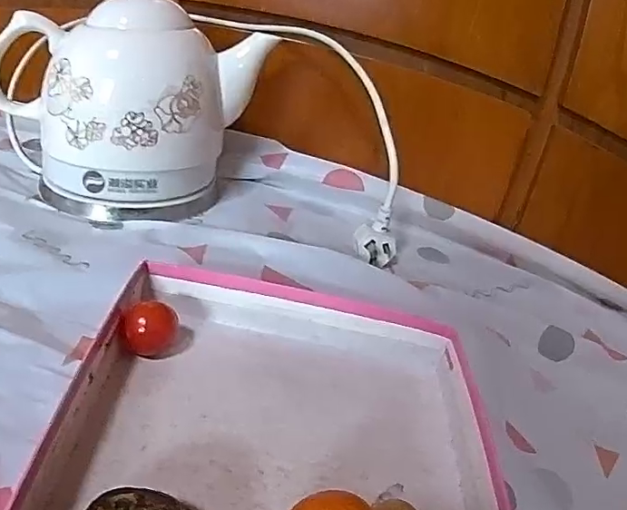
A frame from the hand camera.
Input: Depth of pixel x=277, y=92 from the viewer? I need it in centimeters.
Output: Around 53.8 cm
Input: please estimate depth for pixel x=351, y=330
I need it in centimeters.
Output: Around 32.1 cm
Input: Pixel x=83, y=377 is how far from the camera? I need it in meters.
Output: Around 0.219 m
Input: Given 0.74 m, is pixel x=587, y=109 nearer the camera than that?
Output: Yes
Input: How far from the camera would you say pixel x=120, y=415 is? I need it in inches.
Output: Around 9.2 in
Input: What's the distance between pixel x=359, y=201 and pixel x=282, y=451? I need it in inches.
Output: Around 12.1 in
